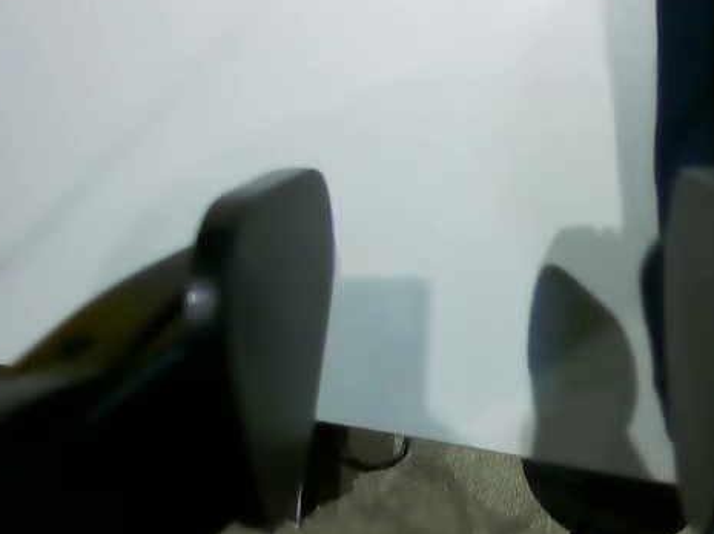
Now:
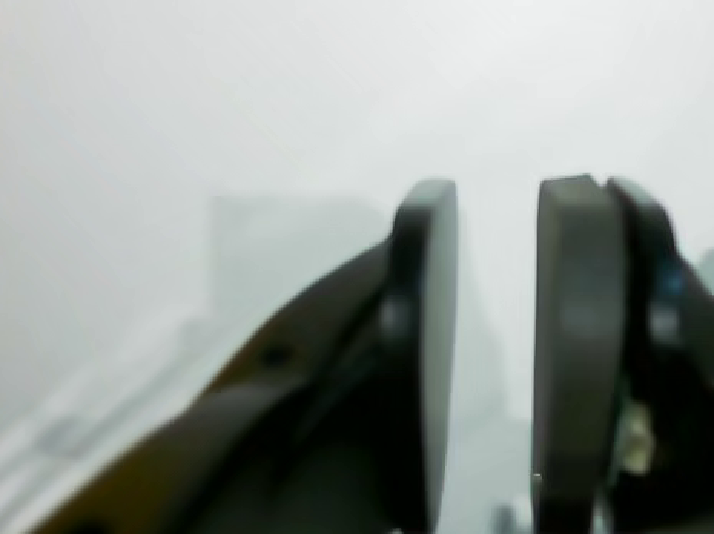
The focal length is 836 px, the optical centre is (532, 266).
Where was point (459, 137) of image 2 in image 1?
out of view
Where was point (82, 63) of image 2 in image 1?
out of view
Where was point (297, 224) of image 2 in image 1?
out of view
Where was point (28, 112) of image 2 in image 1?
out of view
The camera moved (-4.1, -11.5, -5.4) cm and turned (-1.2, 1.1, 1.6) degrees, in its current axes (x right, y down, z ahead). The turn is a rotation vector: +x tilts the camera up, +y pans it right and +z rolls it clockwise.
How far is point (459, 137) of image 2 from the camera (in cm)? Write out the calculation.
Same point in image 1: out of view, so can't triangulate
Estimated depth ≈ 22.1 cm
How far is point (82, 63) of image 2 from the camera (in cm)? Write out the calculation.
Same point in image 1: out of view, so can't triangulate
Estimated depth ≈ 24.7 cm
